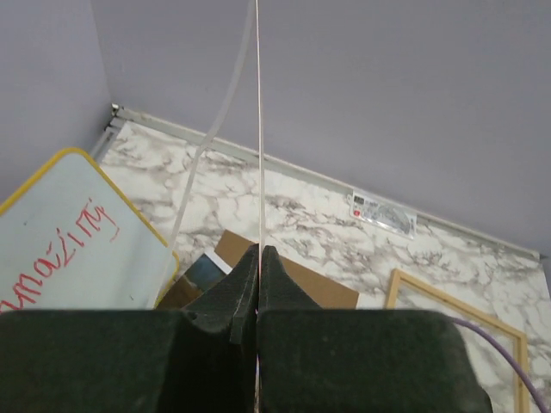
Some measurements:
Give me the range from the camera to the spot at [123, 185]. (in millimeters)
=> Roughly 668 mm.
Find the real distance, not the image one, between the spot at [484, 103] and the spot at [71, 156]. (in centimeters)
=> Roughly 64.0 cm.
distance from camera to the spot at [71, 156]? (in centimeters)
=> Roughly 41.1 cm.
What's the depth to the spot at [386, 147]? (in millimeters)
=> Roughly 708 mm.
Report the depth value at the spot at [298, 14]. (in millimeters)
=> Roughly 513 mm.
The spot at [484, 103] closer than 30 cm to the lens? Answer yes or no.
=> No.
